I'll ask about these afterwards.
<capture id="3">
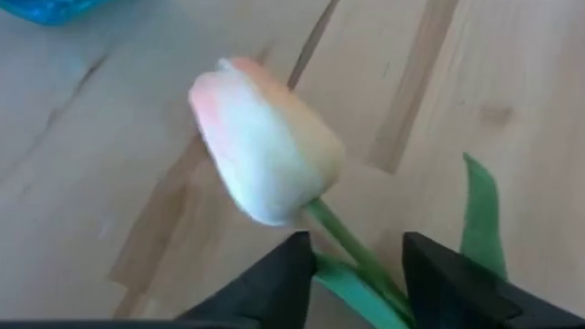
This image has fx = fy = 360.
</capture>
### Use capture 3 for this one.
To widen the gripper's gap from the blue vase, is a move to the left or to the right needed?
right

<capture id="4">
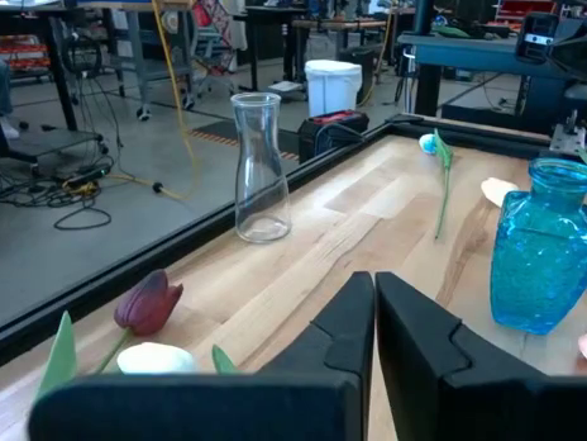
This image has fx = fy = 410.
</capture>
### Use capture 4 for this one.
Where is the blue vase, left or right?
right

